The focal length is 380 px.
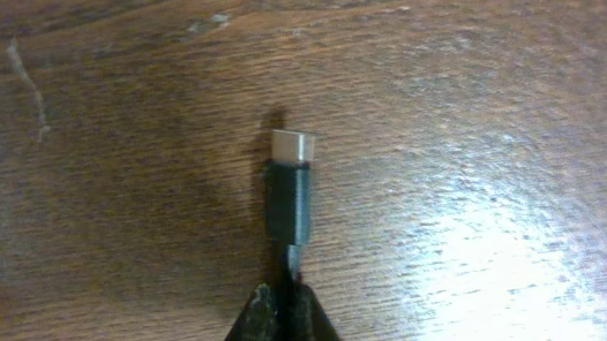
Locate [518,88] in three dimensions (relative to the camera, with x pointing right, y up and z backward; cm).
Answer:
(4.9, 1.9, -8.7)

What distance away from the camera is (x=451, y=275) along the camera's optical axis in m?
0.101

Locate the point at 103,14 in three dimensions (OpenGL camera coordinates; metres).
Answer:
(-0.042, 0.033, -0.075)

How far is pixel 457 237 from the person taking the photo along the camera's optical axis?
0.320ft

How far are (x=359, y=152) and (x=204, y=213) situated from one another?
0.040 meters

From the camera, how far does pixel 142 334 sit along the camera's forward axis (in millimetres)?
100

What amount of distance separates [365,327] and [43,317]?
8.6 centimetres

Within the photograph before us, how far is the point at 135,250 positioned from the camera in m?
0.092

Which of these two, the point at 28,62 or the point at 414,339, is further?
the point at 414,339

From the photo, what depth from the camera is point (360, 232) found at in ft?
0.312

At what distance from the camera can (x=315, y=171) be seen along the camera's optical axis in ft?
0.293

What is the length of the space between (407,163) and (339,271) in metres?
0.033

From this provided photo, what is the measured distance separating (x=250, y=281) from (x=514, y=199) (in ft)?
0.228

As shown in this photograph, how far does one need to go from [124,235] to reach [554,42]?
4.32 inches

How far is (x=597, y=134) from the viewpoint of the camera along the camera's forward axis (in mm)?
92

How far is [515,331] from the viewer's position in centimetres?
10.8

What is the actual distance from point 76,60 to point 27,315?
6.9cm

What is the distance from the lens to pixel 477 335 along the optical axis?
0.354ft

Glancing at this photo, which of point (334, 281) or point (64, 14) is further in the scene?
point (334, 281)

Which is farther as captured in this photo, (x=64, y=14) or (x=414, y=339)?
(x=414, y=339)

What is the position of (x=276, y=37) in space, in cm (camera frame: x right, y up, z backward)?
(-0.6, 2.9, -7.9)
